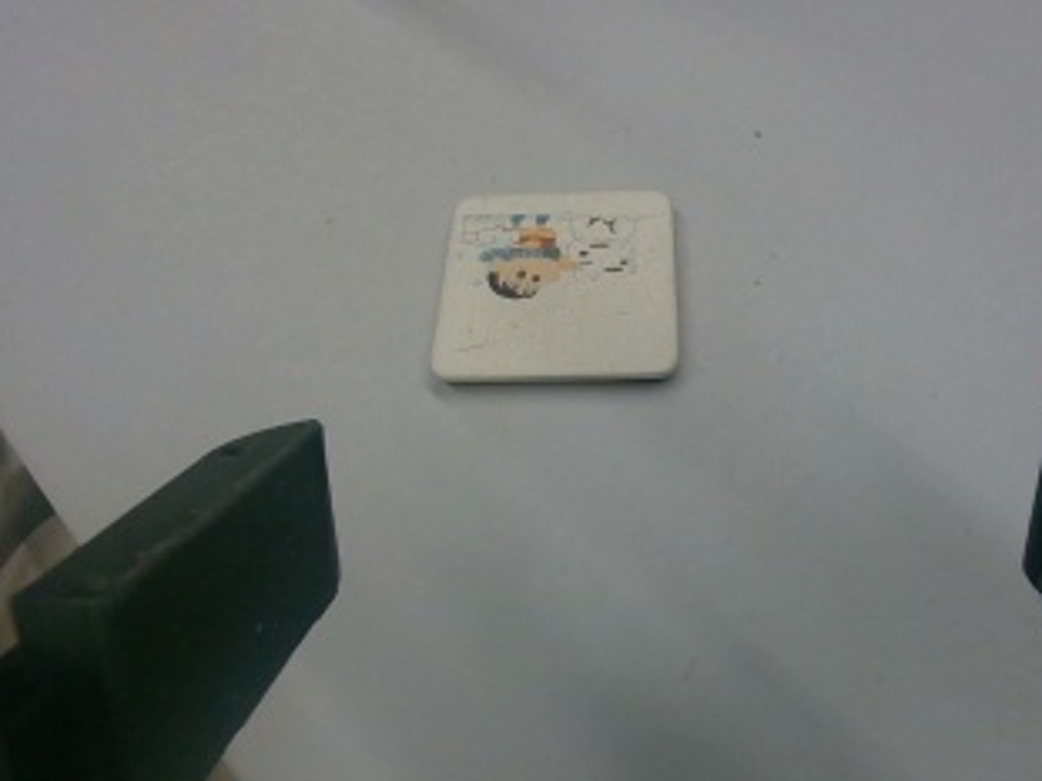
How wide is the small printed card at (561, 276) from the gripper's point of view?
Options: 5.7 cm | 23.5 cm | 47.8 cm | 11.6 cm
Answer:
5.7 cm
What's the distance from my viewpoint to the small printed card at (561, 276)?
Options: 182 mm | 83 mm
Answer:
182 mm
